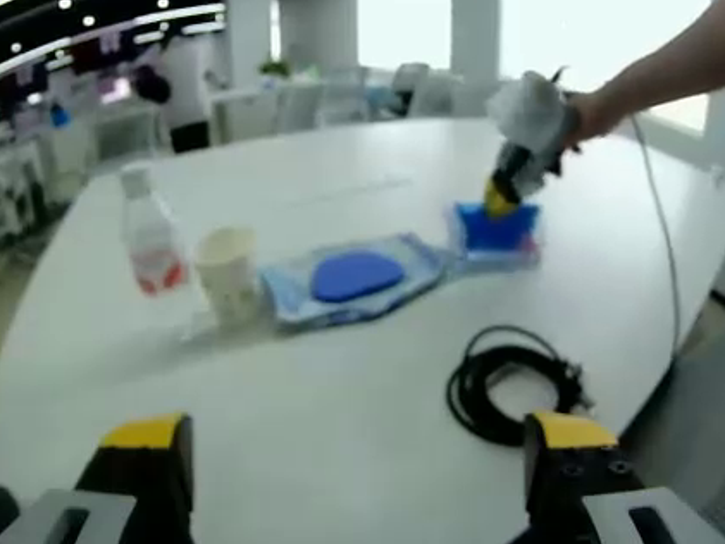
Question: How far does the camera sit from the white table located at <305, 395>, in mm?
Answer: 287 millimeters or so.

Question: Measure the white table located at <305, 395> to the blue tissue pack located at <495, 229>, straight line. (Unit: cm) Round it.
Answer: It's about 31 centimeters.

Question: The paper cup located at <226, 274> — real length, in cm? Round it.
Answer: Approximately 10 centimeters.

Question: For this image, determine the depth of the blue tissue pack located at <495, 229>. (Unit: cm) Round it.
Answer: It's roughly 44 centimeters from the lens.

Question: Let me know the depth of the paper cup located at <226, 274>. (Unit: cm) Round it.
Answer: 32 centimeters from the camera.

